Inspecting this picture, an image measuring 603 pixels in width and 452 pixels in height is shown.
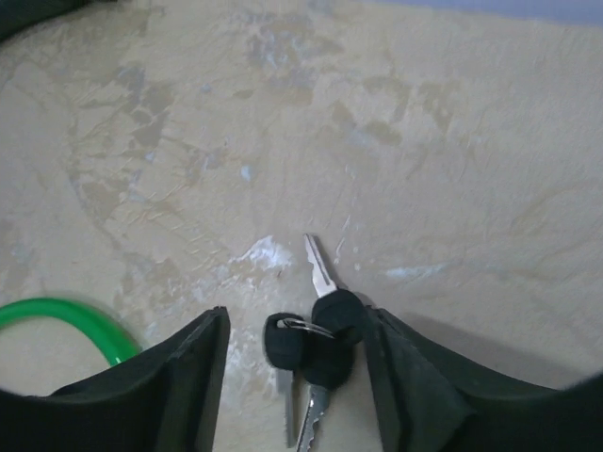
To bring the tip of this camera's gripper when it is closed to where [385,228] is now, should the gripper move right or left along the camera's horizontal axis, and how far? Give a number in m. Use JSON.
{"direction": "right", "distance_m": 0.038}

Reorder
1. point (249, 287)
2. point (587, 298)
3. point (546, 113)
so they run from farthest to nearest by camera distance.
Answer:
1. point (249, 287)
2. point (546, 113)
3. point (587, 298)

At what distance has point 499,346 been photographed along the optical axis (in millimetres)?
145

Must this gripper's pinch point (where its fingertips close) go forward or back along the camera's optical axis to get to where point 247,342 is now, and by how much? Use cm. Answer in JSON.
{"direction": "forward", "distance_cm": 4.2}

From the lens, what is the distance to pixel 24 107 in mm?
341

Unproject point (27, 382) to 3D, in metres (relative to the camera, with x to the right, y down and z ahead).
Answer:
(-0.169, 0.097, 0.249)

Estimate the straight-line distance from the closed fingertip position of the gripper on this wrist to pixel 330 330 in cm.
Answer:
2.6

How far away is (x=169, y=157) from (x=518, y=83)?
0.188 metres

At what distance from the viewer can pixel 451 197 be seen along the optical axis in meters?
0.167

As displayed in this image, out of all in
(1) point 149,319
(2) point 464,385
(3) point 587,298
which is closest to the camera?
(2) point 464,385

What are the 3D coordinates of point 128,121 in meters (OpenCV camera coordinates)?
(-0.116, -0.070, 0.274)

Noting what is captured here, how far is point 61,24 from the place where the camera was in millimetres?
349

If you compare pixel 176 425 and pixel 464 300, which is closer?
pixel 176 425

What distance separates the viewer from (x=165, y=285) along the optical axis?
221mm

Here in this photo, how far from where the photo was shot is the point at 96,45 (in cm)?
31.7

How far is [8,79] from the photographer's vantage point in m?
0.367

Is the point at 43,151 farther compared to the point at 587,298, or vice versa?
the point at 43,151

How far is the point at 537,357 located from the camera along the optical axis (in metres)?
0.139

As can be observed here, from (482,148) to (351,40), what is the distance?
9.1 cm

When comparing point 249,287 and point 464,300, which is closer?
point 464,300

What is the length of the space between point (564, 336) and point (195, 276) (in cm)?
16.4

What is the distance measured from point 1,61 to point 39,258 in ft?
0.757

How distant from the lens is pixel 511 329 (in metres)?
0.145

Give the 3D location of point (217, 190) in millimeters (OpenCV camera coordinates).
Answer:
(-46, -19, 223)

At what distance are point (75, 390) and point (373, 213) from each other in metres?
0.133

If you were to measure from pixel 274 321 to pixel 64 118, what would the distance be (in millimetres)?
248

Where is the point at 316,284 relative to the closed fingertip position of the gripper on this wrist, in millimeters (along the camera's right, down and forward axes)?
(8, -2, 33)
